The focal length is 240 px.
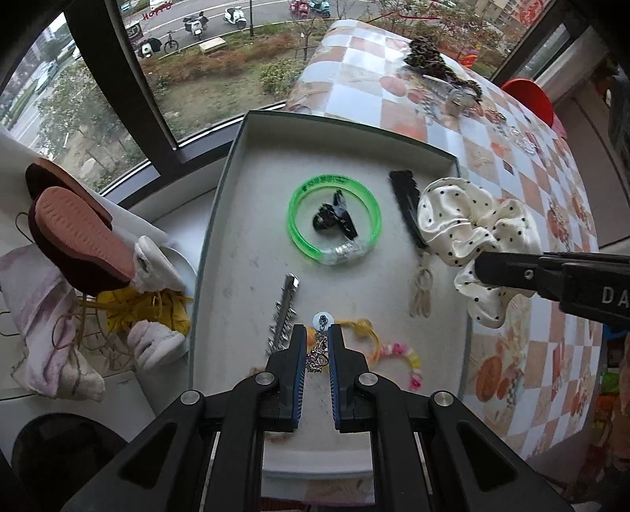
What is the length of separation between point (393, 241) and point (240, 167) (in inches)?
5.95

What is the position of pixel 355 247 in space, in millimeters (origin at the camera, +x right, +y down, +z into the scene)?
(29, -17, 188)

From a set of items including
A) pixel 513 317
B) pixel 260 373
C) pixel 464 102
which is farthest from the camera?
pixel 464 102

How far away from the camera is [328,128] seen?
19.6 cm

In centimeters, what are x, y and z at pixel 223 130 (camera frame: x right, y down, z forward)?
(-29.7, -43.8, 63.3)

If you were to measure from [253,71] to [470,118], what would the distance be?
1.477 metres

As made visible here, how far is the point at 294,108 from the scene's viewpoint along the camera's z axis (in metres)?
0.235

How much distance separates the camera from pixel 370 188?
213 mm

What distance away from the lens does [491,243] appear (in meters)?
0.116

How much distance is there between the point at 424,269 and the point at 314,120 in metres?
0.167

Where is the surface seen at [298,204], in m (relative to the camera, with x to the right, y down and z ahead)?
(-0.016, -0.053, 0.195)

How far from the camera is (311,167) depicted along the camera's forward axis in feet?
0.687

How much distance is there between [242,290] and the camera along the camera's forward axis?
0.597ft

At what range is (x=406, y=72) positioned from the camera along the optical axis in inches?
10.92

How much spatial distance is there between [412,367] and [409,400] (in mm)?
128

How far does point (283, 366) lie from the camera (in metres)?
0.090

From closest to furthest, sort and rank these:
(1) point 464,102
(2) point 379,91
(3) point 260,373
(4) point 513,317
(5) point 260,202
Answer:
(3) point 260,373, (5) point 260,202, (4) point 513,317, (2) point 379,91, (1) point 464,102

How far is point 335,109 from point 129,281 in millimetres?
408

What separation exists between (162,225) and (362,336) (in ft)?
2.759

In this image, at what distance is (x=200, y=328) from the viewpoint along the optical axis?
0.505ft

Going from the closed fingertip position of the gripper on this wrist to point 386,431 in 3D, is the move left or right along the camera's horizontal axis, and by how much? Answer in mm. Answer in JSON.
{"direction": "right", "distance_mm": 19}

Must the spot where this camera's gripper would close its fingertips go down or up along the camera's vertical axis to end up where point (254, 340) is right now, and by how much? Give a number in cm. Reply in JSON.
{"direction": "down", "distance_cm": 2.0}

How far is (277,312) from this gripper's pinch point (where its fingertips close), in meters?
0.059

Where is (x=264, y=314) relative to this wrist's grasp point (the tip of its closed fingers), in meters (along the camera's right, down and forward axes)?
(-0.041, 0.000, 0.050)

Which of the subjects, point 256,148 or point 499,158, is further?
point 499,158

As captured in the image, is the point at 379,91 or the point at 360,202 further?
the point at 379,91

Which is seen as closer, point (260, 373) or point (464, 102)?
point (260, 373)
